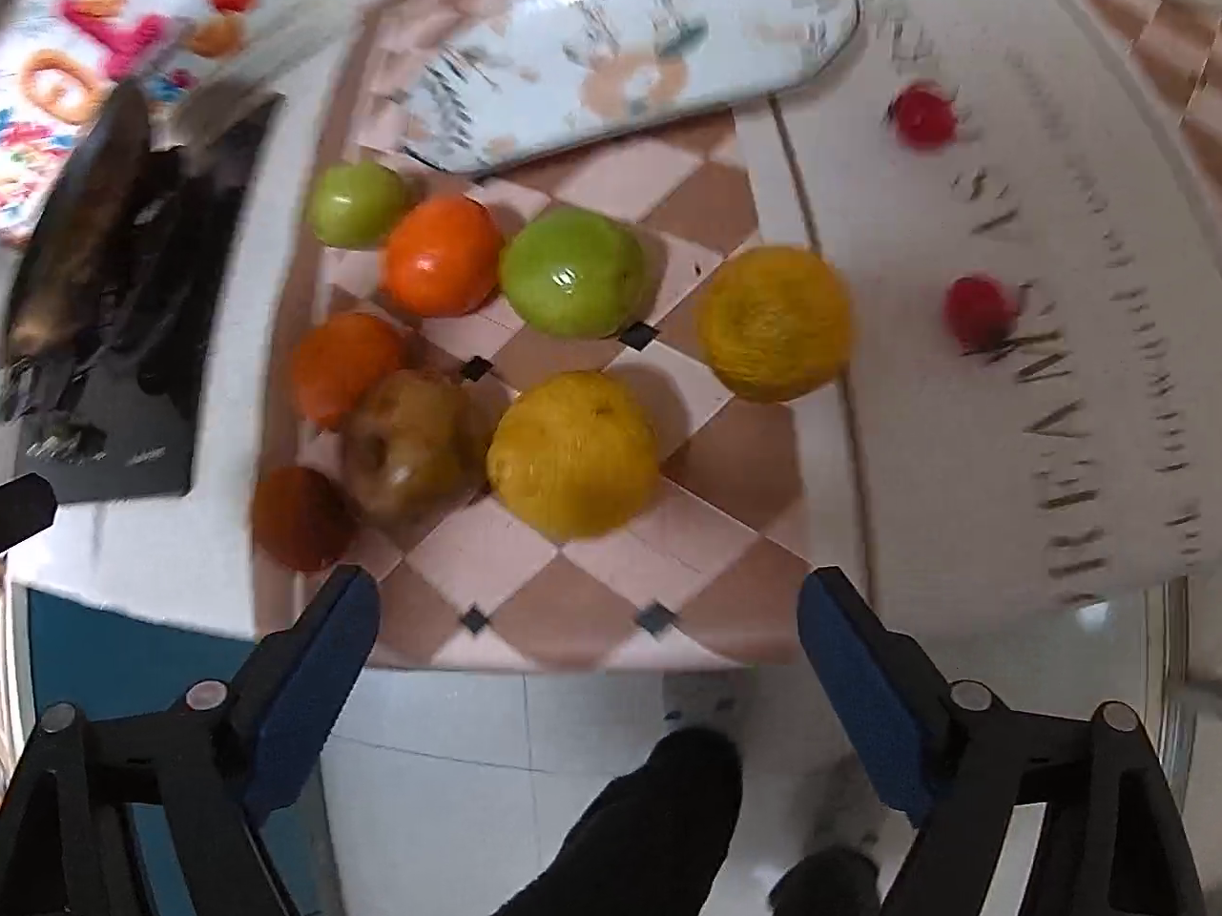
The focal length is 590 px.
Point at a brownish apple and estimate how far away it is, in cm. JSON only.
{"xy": [412, 443], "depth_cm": 22.5}
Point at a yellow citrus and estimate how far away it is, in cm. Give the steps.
Position in the image: (574, 452)
Endpoints: (500, 502), (649, 413)
Size in pixels = √((649 − 500)² + (502 − 413)²) = 174 px
Actual size ≈ 6.1 cm
Depth = focal length × actual size / size in pixels = 590 × 6.1 / 174 = 20.7 cm
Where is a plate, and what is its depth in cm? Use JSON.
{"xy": [639, 52], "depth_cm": 28.7}
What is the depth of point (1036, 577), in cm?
16.4
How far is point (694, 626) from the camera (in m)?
0.209
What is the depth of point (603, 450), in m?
0.197
